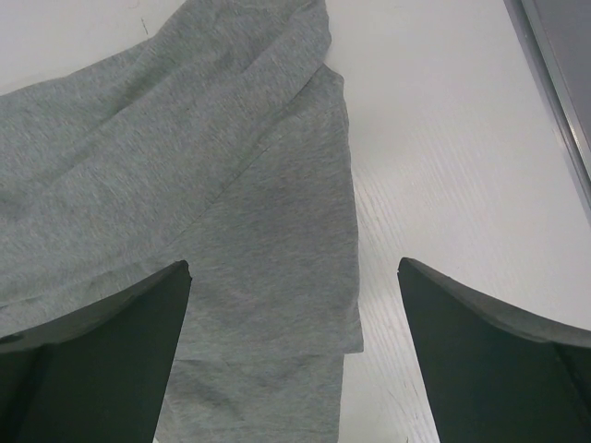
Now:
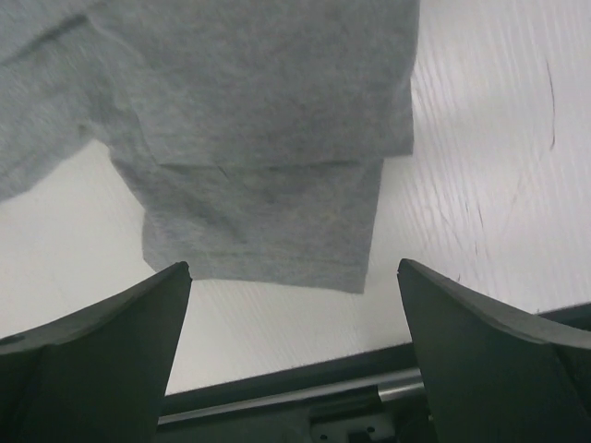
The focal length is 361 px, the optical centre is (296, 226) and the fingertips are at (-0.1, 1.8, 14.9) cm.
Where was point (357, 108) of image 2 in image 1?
[324, 320]
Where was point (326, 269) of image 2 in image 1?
[306, 437]
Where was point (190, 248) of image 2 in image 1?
[198, 427]
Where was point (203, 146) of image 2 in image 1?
[215, 348]
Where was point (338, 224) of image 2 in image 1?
[314, 400]
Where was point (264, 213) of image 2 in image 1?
[258, 395]
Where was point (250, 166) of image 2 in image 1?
[249, 361]
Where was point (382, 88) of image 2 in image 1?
[339, 308]
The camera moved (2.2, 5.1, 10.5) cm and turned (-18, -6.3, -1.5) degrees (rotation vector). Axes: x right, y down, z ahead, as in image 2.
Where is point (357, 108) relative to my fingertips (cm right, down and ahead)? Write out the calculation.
Same point in image 1: (324, 320)
Lens distortion: small
With the camera's turn undone = (324, 320) rotated by (18, 6.3, 1.5) degrees = (362, 206)
Parallax in y = 206 - 108 = 98 px
Pixels from centre = 206 - 226 = -20 px
Depth = (focal length * move down - pixels from centre * move ahead) / parallax = (361 * 5.1 - (-20) * 10.5) / 98 = (1841.1 - (-210)) / 98 = 2051.1 / 98 = 20.9 cm
Right of the camera = (x - centre x) * depth / focal length = (357 - 296) * 20.9 / 361 = 3.5 cm
Down from the camera = (y - centre y) * depth / focal length = (108 - 226) * 20.9 / 361 = -6.8 cm
Offset = (right, down, depth) - fingertips = (3.5, -6.8, 20.9) - (-0.1, 1.8, 14.9) = (3.6, -8.6, 6.0) cm
Is that point where the fingertips would close? no
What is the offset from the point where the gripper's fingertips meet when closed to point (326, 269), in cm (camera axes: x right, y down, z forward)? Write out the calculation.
Same point in image 1: (306, 437)
Lens distortion: small, but the point shifts too little to triangulate reliably
Depth ~ 24.6 cm
Right of the camera = (x - centre x) * depth / focal length = (326 - 296) * 24.6 / 361 = 2.0 cm
Down from the camera = (y - centre y) * depth / focal length = (269 - 226) * 24.6 / 361 = 2.9 cm
Offset = (right, down, depth) - fingertips = (2.0, 2.9, 24.6) - (-0.1, 1.8, 14.9) = (2.1, 1.1, 9.7) cm
Is that point where the fingertips would close? no
